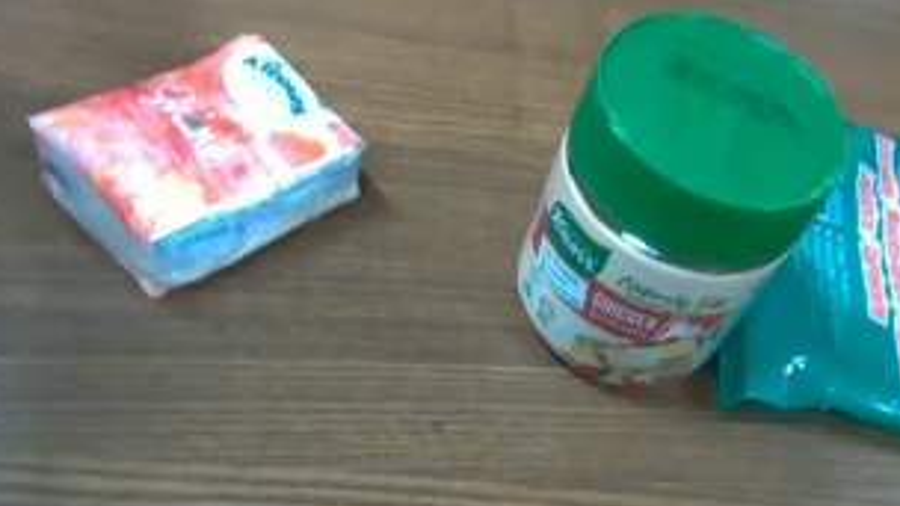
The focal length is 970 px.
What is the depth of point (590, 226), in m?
0.236
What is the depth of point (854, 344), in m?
0.298
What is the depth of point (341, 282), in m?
0.278
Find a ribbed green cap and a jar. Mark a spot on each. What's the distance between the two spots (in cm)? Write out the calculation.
Ribbed green cap: pixel (706, 125), depth ≈ 22.6 cm
Jar: pixel (691, 181), depth ≈ 21.6 cm
Difference across the image ≈ 1.6 cm
Depth difference = 22.6 - 21.6 = 1.0 cm
Total distance = √(difference across the image² + depth difference²) = √(1.6² + 1.0²) = 1.9 cm
